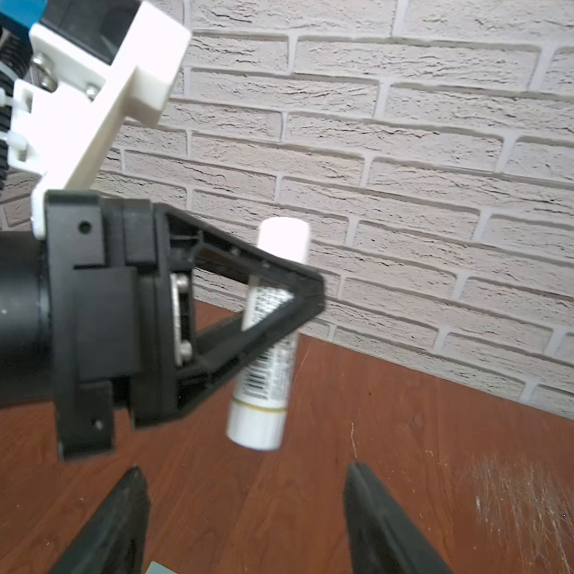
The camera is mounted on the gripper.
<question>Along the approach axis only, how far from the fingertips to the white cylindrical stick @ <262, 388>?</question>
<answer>about 5.3 cm</answer>
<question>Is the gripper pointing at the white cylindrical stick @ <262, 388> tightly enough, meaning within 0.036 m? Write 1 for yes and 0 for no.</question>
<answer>1</answer>
